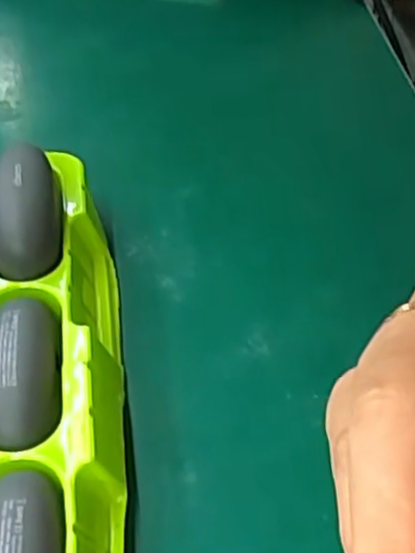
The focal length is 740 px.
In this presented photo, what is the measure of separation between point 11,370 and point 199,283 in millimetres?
105

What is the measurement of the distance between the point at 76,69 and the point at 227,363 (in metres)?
0.25

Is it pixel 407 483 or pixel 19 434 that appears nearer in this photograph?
pixel 407 483

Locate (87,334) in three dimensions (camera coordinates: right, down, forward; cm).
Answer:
(-4.3, 2.1, 26.8)

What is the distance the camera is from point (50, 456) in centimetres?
23.3

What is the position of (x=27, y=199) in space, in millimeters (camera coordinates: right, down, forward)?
(-71, -29, 299)

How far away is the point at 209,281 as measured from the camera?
1.088 ft

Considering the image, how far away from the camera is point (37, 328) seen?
0.882 feet

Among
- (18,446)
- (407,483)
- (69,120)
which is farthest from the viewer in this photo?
(69,120)

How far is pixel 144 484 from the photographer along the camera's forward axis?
10.08 inches

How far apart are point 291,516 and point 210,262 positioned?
130 mm

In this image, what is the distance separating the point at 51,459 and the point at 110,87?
0.926ft

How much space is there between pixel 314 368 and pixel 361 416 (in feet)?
0.53

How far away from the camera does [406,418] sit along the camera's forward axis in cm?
13.2

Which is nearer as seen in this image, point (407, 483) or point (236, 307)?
point (407, 483)

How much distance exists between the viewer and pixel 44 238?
300 mm

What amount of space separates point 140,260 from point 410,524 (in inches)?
9.15

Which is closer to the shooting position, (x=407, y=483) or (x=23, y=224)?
(x=407, y=483)

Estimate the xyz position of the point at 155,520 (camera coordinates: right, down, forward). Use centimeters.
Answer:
(-1.8, 8.3, 24.6)

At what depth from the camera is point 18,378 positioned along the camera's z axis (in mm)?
245

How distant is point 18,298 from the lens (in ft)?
0.93

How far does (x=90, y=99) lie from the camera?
45.2 cm

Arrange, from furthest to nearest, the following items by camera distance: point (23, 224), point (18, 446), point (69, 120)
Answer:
point (69, 120), point (23, 224), point (18, 446)
